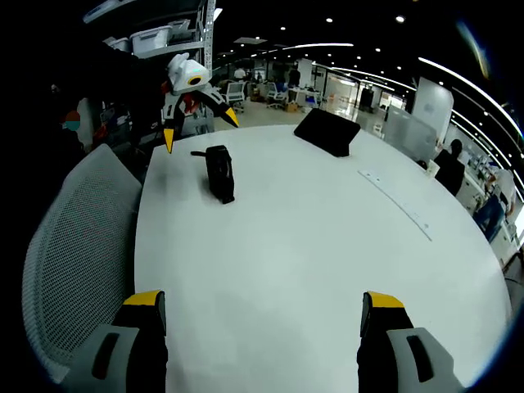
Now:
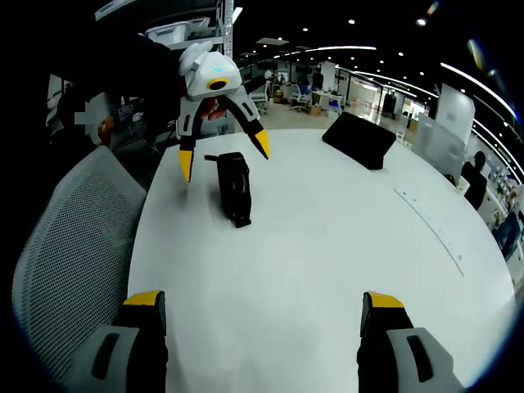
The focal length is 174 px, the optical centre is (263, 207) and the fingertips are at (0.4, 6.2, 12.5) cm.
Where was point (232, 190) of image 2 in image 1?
[219, 173]
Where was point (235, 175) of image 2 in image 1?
[221, 161]
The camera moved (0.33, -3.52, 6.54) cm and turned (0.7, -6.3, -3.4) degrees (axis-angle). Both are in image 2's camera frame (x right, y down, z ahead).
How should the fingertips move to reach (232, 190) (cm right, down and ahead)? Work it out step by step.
In image 1: (219, 173)
Lens distortion: too large to triangulate
Estimated depth ≈ 25.5 cm
Right of the camera = (x - centre x) · depth / focal length = (232 - 263) · 25.5 / 174 = -4.5 cm
Down from the camera = (y - centre y) · depth / focal length = (190 - 207) · 25.5 / 174 = -2.5 cm
Offset = (right, down, depth) - fingertips = (-4.5, -2.5, 25.5) - (0.4, 6.2, 12.5) = (-4.9, -8.7, 13.0) cm
Would closing now pinch that exact spot? no
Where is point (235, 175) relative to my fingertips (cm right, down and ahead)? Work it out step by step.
In image 1: (221, 161)
Lens distortion: too large to triangulate
Estimated depth ≈ 25.1 cm
Right of the camera ≈ -4.2 cm
Down from the camera ≈ -4.8 cm
Offset = (right, down, depth) - fingertips = (-4.2, -4.8, 25.1) - (0.4, 6.2, 12.5) = (-4.6, -11.0, 12.6) cm
Would closing now pinch that exact spot? no
